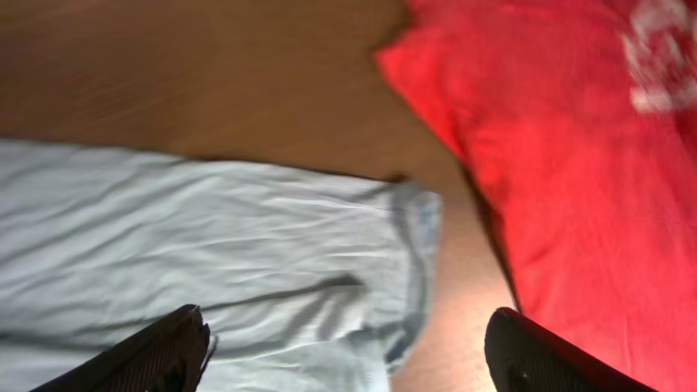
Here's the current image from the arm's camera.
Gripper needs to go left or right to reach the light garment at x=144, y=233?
left

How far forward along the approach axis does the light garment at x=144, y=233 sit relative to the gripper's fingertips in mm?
179 mm

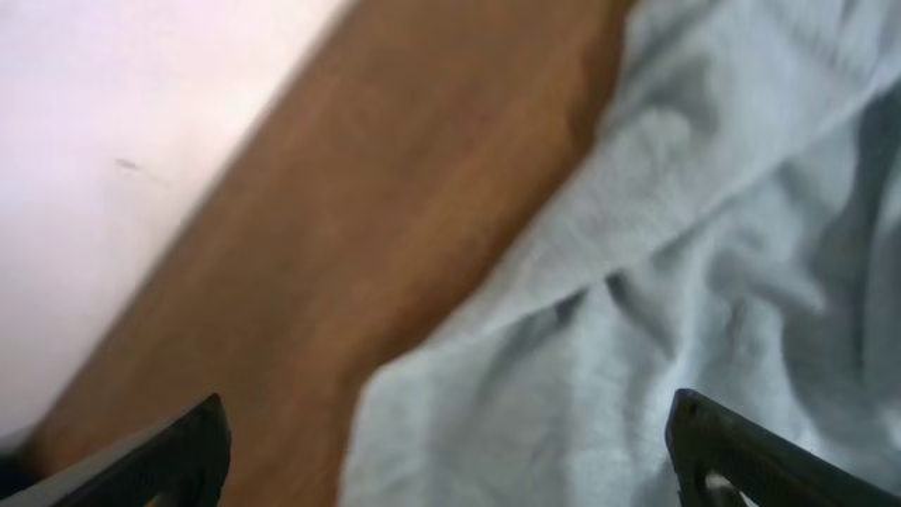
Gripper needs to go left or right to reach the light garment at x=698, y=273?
right

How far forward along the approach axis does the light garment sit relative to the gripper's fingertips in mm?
38 mm

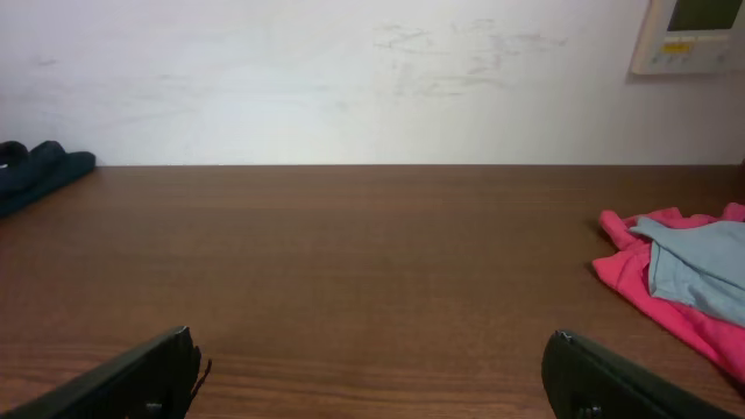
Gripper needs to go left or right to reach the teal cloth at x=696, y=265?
right

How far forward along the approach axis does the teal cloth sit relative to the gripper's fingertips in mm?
223 mm

